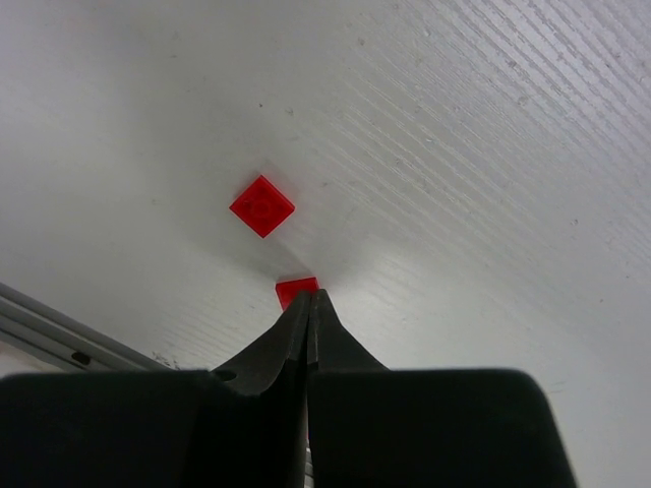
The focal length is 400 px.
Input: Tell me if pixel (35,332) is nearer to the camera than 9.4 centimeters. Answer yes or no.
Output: no
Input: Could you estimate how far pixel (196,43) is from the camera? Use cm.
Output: Close to 11.5 centimeters.
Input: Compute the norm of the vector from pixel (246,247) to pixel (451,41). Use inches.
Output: About 3.7 inches, straight-line.
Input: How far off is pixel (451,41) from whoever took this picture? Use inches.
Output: Roughly 4.4 inches.
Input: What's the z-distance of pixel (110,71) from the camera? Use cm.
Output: 12.0 centimeters, roughly.
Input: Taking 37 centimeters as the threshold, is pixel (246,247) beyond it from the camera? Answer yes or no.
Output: no
